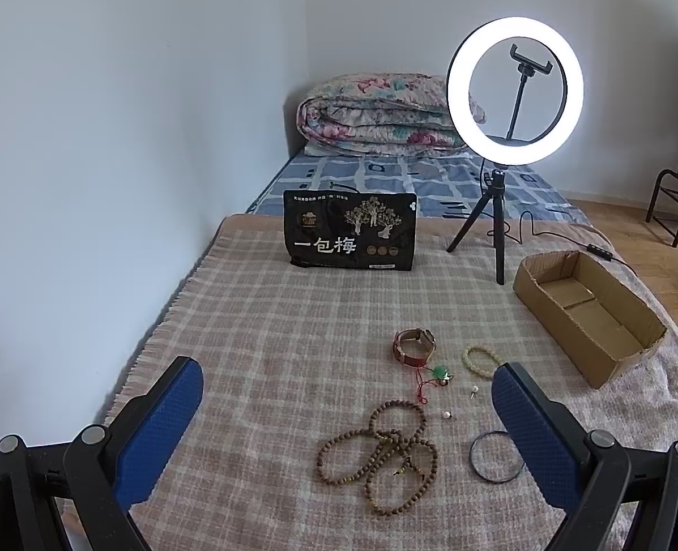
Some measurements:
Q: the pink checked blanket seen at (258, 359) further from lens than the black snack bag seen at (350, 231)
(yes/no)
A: No
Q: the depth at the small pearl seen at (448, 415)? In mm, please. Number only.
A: 377
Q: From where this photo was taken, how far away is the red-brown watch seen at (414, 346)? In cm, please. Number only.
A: 48.2
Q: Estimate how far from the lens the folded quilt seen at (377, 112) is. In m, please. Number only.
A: 1.239
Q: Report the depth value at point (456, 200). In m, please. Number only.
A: 0.955
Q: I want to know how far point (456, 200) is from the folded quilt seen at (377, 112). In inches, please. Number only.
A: 21.1
